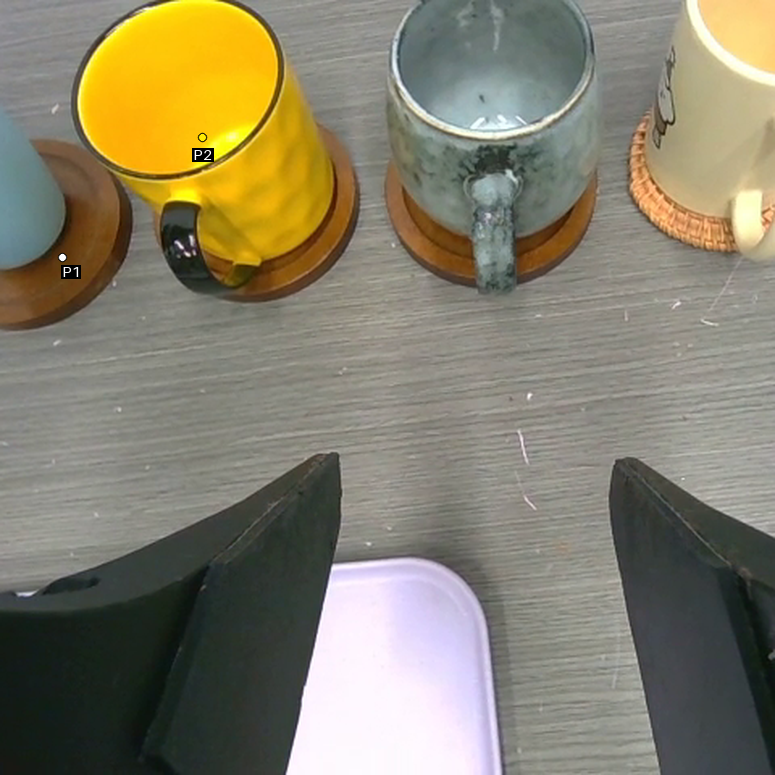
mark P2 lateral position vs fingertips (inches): left: 6
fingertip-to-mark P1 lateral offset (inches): left: 9
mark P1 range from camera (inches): 13
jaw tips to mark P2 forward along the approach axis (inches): 9
